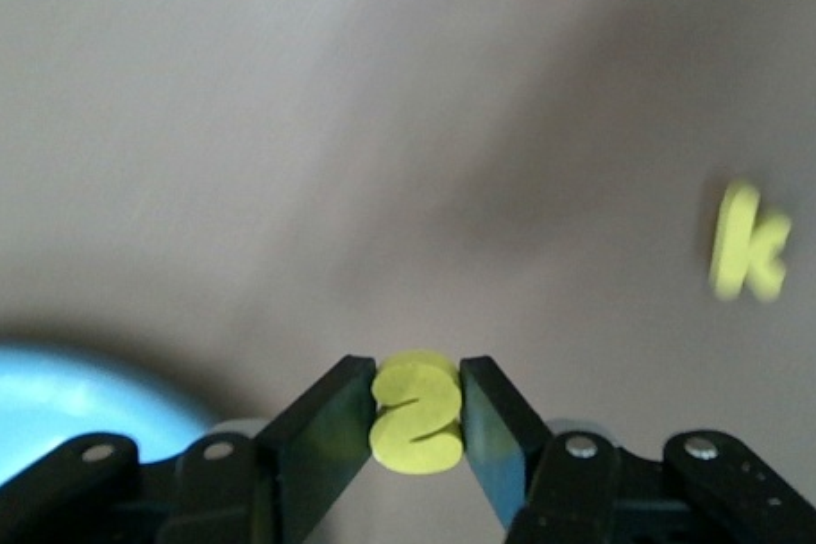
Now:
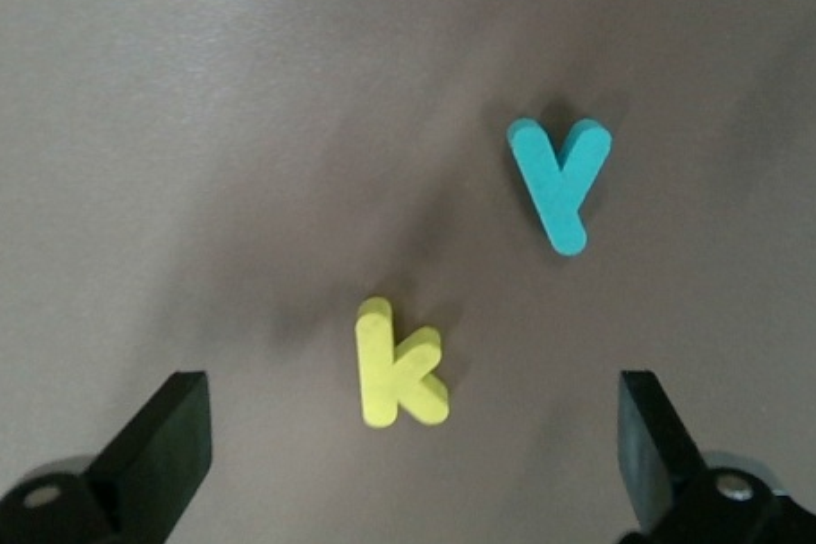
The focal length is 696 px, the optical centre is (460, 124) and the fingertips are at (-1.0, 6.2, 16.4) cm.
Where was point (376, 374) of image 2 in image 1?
[732, 250]
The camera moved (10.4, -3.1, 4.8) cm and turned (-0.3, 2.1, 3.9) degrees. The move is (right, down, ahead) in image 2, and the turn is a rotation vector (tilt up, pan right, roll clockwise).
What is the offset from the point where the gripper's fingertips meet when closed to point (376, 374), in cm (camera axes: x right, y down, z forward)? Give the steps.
In image 1: (732, 250)
Lens distortion: small
Without the rotation = (732, 250) rotated by (0.3, -2.1, -3.9) degrees = (710, 227)
Parallax in x = 710 - 376 = 334 px
Pixels from centre = 710 - 460 = 250 px
Depth = (focal length * move right - pixels from centre * move ahead) / parallax = (696 * 10.4 - 250 * 4.8) / 334 = (7238.4 - 1200) / 334 = 6038.4 / 334 = 18.1 cm
Right of the camera = (x - centre x) * depth / focal length = (376 - 460) * 18.1 / 696 = -2.2 cm
Down from the camera = (y - centre y) * depth / focal length = (374 - 124) * 18.1 / 696 = 6.5 cm
From the fingertips = (right, down, depth) - fingertips = (-2.2, 6.5, 18.1) - (-1.0, 6.2, 16.4) = (-1.2, 0.3, 1.7) cm
Between the fingers? no
